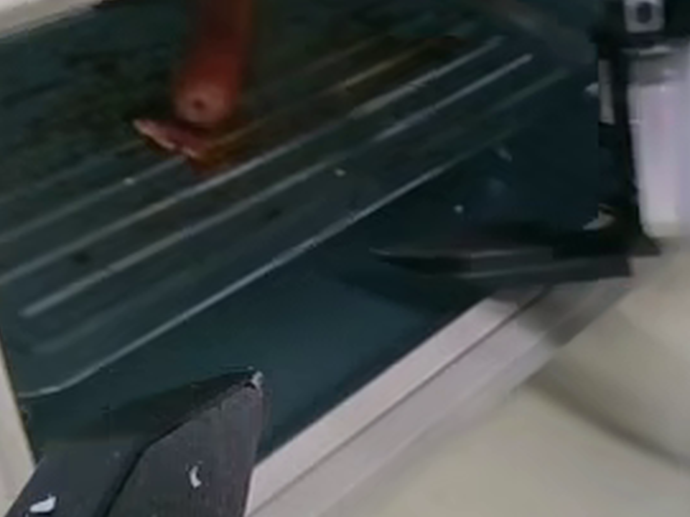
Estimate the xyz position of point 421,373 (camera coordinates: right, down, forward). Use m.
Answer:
(0.021, 0.032, 0.276)

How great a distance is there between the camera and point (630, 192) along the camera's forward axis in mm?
259

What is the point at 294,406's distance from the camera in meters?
0.276

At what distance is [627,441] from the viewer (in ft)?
0.997

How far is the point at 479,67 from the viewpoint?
347 millimetres

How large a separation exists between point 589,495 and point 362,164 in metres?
0.125

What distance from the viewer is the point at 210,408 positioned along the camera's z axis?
9.4cm

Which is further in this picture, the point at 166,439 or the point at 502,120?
the point at 502,120

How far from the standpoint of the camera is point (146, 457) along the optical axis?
0.080 m

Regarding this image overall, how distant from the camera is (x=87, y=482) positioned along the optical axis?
3.02 inches

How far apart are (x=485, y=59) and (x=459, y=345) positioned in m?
0.113

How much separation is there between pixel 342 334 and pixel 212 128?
2.78 inches

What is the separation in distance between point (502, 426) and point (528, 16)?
0.138m

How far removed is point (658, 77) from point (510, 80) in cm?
11.7

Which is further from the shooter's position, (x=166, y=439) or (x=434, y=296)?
(x=434, y=296)

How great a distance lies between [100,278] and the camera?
286 mm

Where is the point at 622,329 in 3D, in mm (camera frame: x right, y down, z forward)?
(96, 25, 340)

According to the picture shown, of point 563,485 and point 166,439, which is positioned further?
point 563,485

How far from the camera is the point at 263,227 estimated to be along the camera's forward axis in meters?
0.307

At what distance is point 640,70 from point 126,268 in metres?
0.148

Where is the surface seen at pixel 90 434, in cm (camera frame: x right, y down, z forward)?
(-2.0, 1.4, 8.4)
